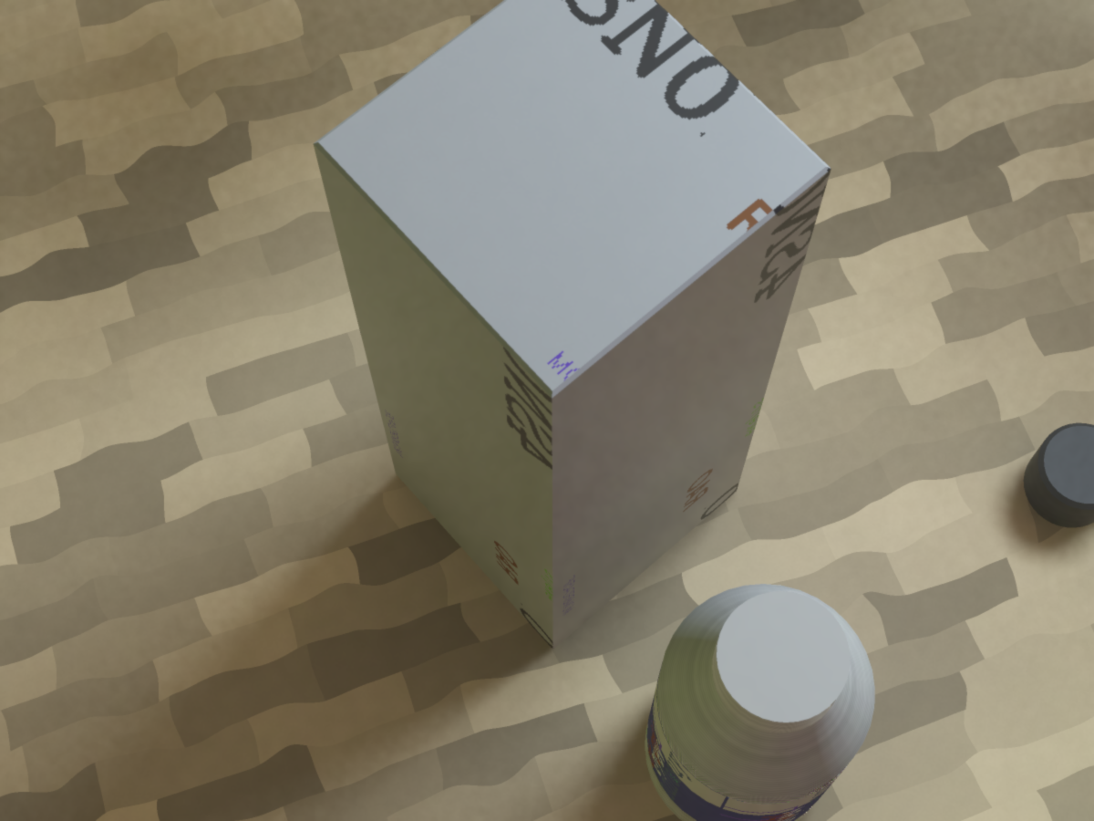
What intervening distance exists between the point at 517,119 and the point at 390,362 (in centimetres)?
9.9

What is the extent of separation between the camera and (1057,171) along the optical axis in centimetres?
58.9

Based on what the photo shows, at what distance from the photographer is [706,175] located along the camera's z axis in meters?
0.36

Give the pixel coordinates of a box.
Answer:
(570, 286)

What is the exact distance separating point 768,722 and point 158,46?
0.32 metres

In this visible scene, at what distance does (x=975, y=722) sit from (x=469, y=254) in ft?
0.82

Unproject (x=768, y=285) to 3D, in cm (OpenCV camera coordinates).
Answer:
(4.7, -2.6, 39.6)

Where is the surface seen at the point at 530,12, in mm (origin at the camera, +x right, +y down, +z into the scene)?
(-3, -79, 374)

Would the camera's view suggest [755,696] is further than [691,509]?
No

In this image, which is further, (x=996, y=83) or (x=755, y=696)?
(x=996, y=83)

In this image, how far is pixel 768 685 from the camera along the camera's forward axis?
418 millimetres

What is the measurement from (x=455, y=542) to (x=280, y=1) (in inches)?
7.62

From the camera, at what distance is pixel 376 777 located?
52.3cm

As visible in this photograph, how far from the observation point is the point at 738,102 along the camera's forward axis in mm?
366

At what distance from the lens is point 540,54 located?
1.215ft

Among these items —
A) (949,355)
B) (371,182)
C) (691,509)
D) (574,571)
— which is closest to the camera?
(371,182)

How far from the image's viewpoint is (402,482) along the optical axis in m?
0.55

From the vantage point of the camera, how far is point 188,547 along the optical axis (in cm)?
54.7
